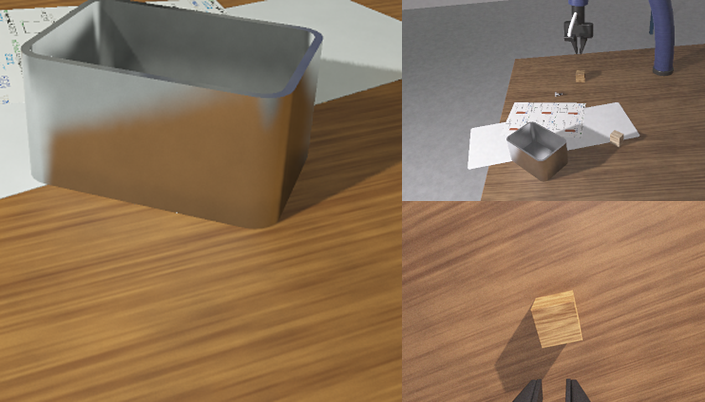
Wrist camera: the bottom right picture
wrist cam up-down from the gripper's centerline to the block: 0.2 centimetres up.
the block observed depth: 20.1 centimetres.
